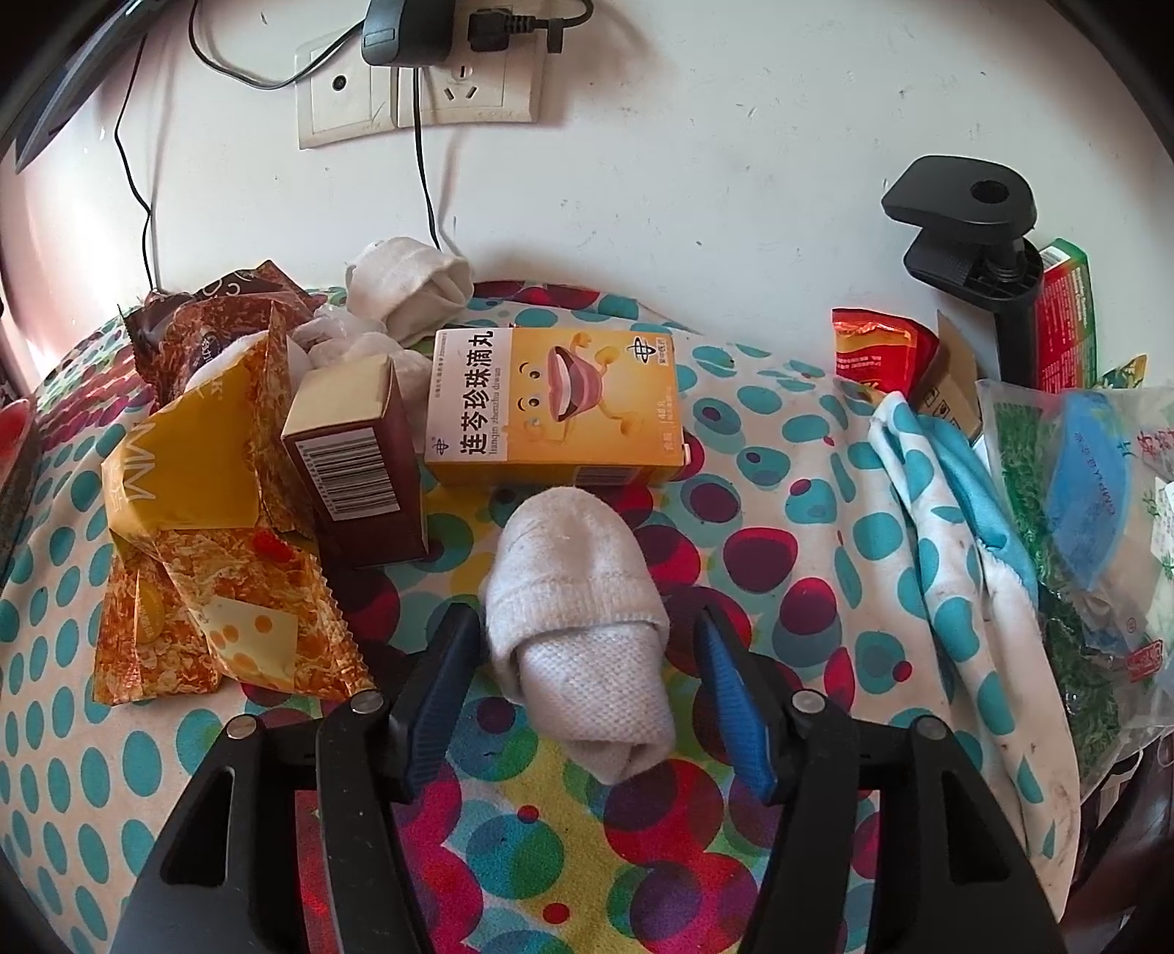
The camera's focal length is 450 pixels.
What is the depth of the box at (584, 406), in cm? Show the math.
Actual span ≈ 8.3 cm
Edge pixels: (429, 405), (678, 407)
Apparent span = sqrt((678 - 429)^2 + (407 - 405)^2) = 249 px
Depth = focal length * actual span / apparent span = 450 * 8.3 / 249 = 15.0 cm
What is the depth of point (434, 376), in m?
0.142
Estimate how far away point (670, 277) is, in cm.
24.0
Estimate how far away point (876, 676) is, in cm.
12.3
